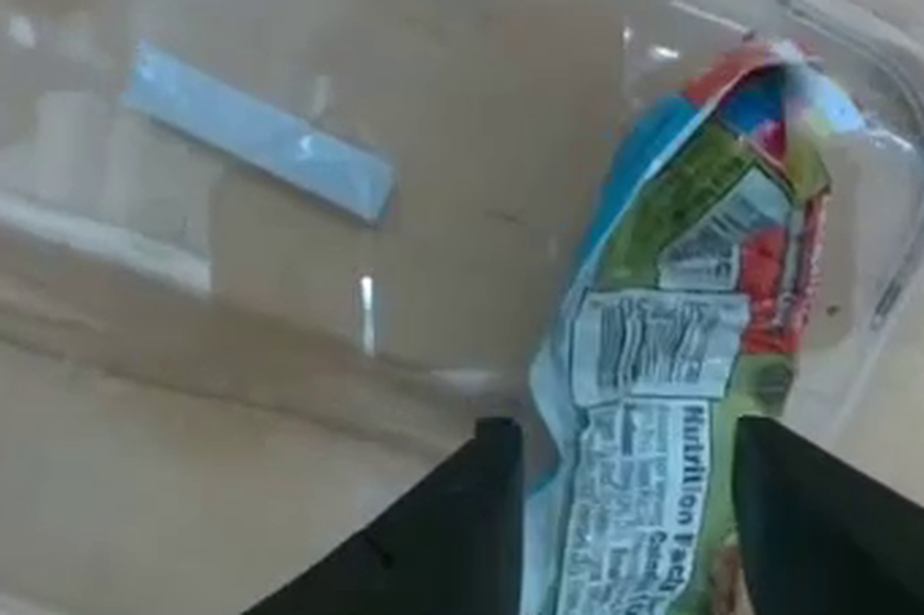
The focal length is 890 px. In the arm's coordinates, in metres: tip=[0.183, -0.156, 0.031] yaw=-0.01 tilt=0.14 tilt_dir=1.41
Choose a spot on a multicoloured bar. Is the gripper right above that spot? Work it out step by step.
Multicoloured bar: at (670, 483)
Where the gripper would land: (637, 423)
Error right in the picture ≈ 0.005 m
Error up in the picture ≈ -0.009 m
Picture right, in the arm's axes = (cos(yaw), sin(yaw)) = (cos(-0.01), sin(-0.01)) = (1.000, -0.010)
Picture up, in the arm's axes = (-sin(yaw), cos(yaw)) = (0.010, 1.000)
Move = error right · picture right + error up · picture up = 0.005 · (1.000, -0.010) + (-0.009) · (0.010, 1.000) = (0.005, -0.009) m
New position = tip + move = (0.183, -0.156) + (0.005, -0.009) = (0.188, -0.165) m
Distance to move = √(0.005² + (-0.009)²) = 0.010 m
Lined up (within 0.02 m)? 0.010 < 0.02, so yes
